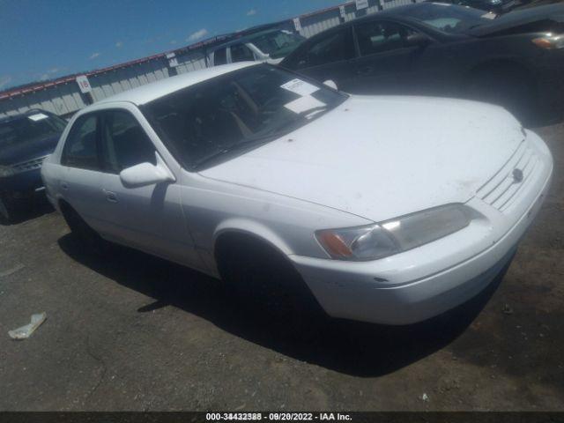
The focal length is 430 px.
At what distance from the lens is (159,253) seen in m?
3.30

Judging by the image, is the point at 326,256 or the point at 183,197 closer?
the point at 326,256

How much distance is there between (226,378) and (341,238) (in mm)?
1141

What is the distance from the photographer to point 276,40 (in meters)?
11.4

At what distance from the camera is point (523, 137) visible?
2.64 metres

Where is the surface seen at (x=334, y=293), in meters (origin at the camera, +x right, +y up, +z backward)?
(0.26, -0.40, -2.09)

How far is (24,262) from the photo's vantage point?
514 cm

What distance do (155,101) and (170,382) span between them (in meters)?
1.91

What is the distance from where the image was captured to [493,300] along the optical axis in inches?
99.1

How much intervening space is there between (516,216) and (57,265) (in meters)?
4.55

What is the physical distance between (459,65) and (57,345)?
467 centimetres

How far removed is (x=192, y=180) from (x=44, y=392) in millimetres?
1729

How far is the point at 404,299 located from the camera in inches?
75.8

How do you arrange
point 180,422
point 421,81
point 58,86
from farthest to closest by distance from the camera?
point 58,86, point 421,81, point 180,422

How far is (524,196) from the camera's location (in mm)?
2246

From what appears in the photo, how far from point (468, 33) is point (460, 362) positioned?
12.4 ft

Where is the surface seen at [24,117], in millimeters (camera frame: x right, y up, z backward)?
(-4766, 1735, -7902)

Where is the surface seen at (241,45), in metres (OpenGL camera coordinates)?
(-1.04, 4.32, -11.12)

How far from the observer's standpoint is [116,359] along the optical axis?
2926 mm

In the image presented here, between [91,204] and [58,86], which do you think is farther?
[58,86]

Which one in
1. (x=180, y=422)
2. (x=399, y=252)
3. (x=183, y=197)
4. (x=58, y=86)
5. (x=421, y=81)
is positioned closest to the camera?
(x=399, y=252)

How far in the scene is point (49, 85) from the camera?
1310 cm

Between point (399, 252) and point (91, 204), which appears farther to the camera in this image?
point (91, 204)
